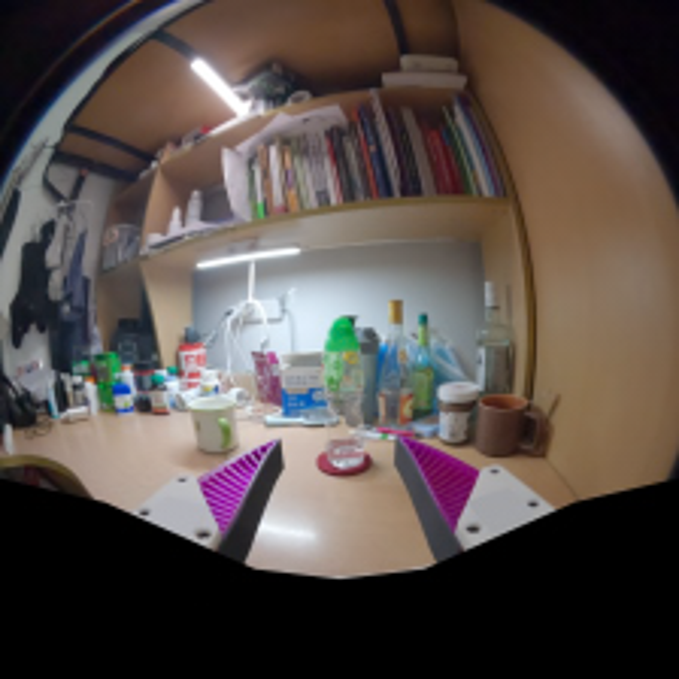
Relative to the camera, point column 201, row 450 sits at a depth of forty-two centimetres.
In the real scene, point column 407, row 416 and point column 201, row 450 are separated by forty-two centimetres, point to point.
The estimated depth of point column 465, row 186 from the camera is forty-five centimetres.
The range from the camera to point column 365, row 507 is twenty-eight centimetres.
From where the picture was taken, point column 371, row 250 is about eighty-two centimetres away.
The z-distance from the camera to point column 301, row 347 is ninety centimetres.
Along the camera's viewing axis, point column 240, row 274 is ninety-three centimetres out.
